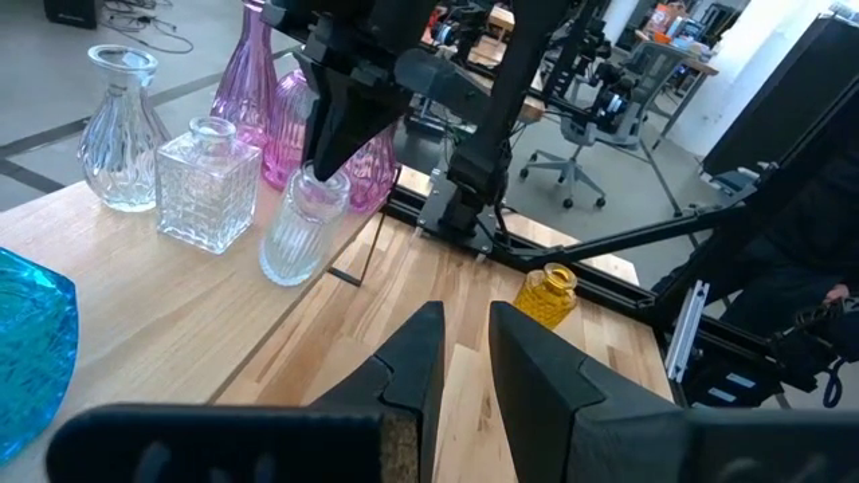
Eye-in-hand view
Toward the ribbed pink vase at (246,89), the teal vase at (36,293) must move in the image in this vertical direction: up.
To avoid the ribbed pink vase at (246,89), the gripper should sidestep right.
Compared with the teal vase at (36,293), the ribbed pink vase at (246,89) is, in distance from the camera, farther.
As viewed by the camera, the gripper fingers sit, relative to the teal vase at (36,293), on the right.
